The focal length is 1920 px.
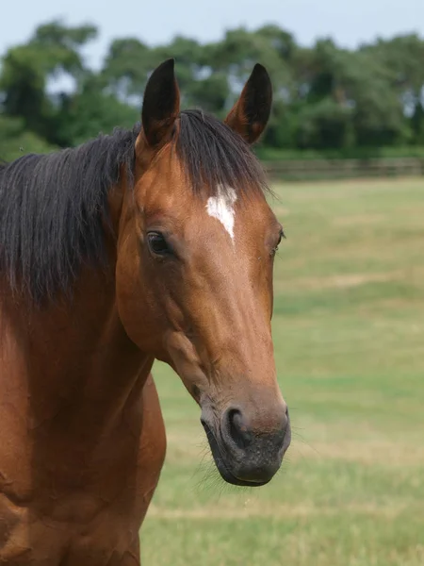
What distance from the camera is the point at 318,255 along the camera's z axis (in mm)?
56750

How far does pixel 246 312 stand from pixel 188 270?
27cm

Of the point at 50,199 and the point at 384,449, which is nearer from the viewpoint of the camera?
the point at 50,199

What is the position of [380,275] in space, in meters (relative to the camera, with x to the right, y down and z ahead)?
(4.44, -0.19, 50.56)

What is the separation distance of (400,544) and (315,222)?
52.7m

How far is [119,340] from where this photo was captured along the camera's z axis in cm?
646

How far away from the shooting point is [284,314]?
43.7 meters

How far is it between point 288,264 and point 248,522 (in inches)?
1657

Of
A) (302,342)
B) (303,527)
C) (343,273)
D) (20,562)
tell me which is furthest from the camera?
(343,273)

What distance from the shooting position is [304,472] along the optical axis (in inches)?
653

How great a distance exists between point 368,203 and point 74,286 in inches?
2554

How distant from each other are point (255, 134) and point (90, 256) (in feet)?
2.29

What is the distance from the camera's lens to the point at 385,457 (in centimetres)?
1828

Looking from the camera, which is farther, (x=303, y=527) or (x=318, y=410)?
(x=318, y=410)

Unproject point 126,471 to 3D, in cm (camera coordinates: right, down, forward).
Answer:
(-30, 66, 671)

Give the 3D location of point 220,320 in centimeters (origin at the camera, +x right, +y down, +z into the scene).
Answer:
(3, 10, 537)

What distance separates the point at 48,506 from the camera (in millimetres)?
6398

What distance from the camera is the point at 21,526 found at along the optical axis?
6336 mm

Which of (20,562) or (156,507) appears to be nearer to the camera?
(20,562)

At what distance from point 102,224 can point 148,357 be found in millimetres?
523

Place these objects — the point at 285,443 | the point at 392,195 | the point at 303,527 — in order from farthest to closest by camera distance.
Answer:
the point at 392,195 → the point at 303,527 → the point at 285,443

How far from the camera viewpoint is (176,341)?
18.7 feet

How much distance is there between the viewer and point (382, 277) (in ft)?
164
